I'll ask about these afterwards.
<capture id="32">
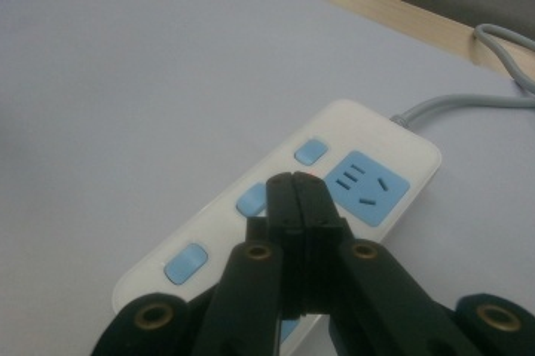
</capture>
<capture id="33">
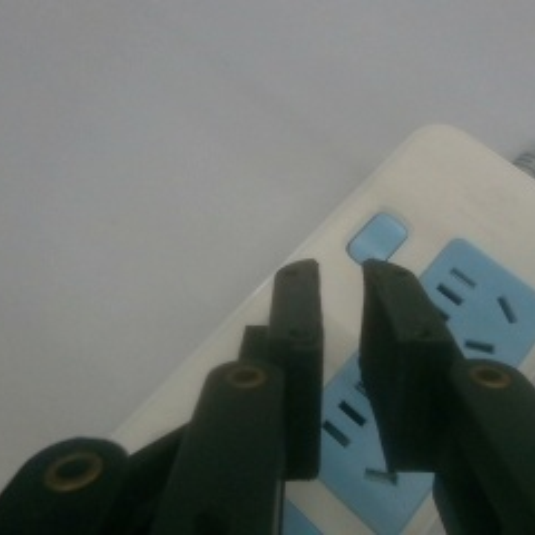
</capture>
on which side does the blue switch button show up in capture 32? Left
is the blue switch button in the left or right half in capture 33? Right
